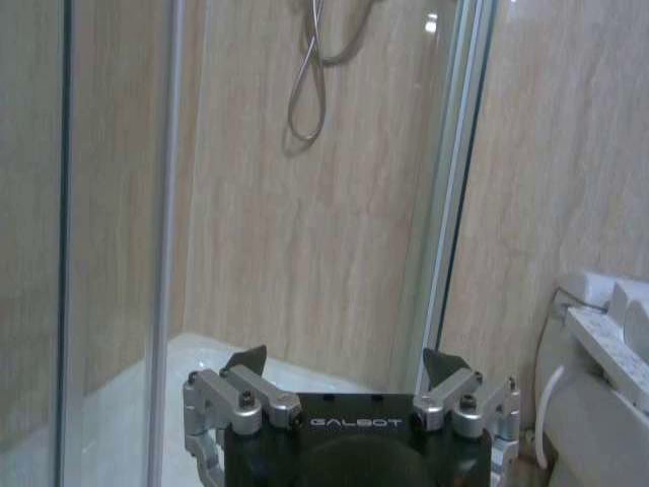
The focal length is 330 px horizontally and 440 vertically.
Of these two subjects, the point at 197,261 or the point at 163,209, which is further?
the point at 197,261

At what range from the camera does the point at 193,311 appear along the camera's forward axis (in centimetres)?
126.8

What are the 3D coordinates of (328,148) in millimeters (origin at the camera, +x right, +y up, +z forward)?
(-7, 253, 1154)

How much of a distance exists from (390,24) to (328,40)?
0.21 metres

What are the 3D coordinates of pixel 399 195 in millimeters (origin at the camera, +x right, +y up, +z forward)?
(233, 130, 1130)

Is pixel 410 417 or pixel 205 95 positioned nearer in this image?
pixel 410 417

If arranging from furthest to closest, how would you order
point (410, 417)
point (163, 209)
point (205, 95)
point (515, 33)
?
point (205, 95)
point (515, 33)
point (163, 209)
point (410, 417)

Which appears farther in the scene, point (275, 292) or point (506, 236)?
point (275, 292)

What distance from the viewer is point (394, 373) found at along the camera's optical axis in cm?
116.8

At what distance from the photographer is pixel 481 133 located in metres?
1.07

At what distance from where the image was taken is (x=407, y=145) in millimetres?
1117

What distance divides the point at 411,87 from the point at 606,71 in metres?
0.59

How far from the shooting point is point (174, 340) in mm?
1203

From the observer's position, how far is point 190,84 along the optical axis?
1.10m

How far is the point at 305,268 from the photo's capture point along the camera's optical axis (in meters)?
1.19

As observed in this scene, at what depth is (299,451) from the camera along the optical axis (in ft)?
0.44

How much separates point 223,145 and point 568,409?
1.22 metres

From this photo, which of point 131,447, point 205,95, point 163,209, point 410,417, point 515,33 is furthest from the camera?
point 205,95

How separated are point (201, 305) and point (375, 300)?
656mm

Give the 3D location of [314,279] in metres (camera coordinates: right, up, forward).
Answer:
(-0.055, -0.088, 1.191)

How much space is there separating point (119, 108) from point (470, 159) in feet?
2.90

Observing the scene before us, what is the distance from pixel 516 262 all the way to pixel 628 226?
0.33 meters

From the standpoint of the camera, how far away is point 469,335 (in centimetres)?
113.4
